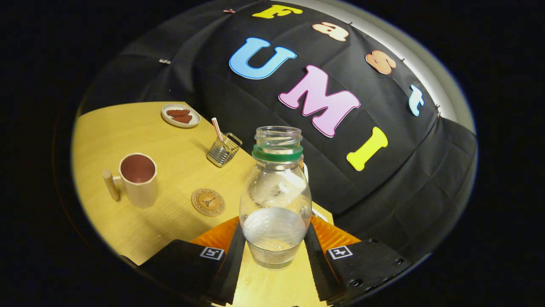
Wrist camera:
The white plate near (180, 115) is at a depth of 51.3 centimetres.
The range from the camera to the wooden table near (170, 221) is 19.0 centimetres.
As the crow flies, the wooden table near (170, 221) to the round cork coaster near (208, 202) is 11.9 centimetres.
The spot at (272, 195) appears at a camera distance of 8.9 centimetres.
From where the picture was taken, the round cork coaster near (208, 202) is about 29.8 centimetres away.
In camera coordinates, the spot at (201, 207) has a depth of 27.2 centimetres.
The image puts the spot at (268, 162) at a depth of 8.7 centimetres.
